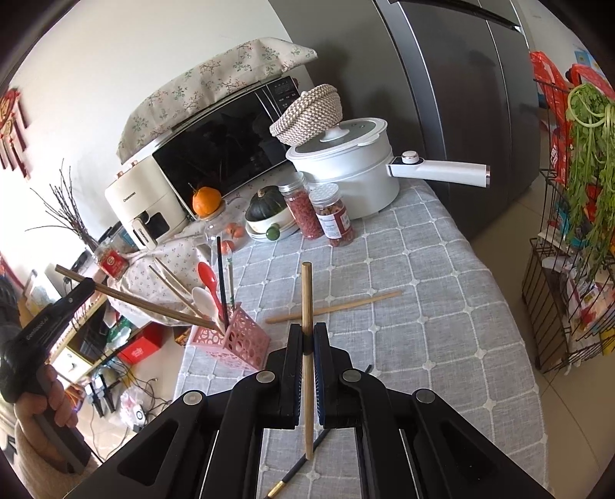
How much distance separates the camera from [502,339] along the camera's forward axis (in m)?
0.22

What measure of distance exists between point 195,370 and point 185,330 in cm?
45.3

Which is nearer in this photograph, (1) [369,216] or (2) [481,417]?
(2) [481,417]

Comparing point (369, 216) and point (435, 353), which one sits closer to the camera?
point (435, 353)

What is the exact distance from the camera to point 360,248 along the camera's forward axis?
17.79 inches

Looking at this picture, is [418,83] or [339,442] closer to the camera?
[339,442]

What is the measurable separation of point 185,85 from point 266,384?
676 millimetres

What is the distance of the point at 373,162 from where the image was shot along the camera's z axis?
0.41 metres

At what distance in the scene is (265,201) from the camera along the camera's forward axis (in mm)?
541

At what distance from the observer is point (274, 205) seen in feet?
1.78

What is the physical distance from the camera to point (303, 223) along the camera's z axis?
1.649 feet

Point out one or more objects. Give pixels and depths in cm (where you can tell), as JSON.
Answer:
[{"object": "bowl", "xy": [261, 226], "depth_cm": 53.5}, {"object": "loose wooden chopstick", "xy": [334, 307], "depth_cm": 38.2}, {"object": "white pot", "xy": [346, 173], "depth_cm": 41.8}, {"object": "wire rack", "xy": [569, 269]}, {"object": "grey checked tablecloth", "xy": [423, 307], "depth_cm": 31.3}, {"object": "white spoon", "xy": [204, 301], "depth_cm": 33.4}]

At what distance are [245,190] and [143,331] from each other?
2.767 feet

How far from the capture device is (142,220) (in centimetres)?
58.7

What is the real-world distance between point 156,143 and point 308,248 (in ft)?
1.67

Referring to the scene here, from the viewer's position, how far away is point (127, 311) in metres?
0.69

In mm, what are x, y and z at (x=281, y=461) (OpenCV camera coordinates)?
(-37, 250, 232)

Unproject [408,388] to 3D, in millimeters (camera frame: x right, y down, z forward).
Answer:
(122, 145, 247)
